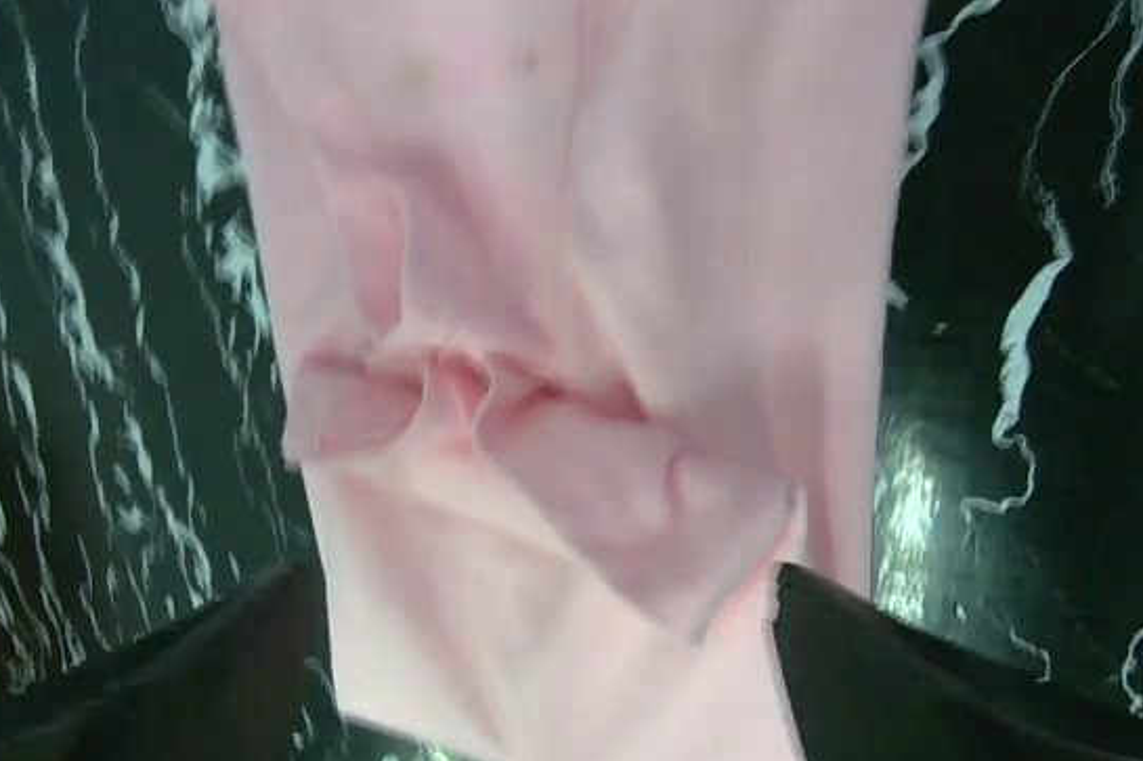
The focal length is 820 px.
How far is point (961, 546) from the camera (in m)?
0.237
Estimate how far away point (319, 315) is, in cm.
28.4
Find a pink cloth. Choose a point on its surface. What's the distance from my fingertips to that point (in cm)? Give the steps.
Where the fingertips would meet: at (537, 583), depth ~ 14.9 cm
Pink cloth: at (573, 204), depth ~ 22.5 cm
Forward = object depth - fingertip depth = 22.5 - 14.9 = 7.6 cm
Right of the fingertips ~ 0.9 cm
Down from the fingertips ~ -9.4 cm
Straight-line distance = sqrt(forward**2 + right**2 + down**2) = sqrt(7.6**2 + 0.9**2 + (-9.4)**2) = 12.1 cm
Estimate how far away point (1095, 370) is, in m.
0.206
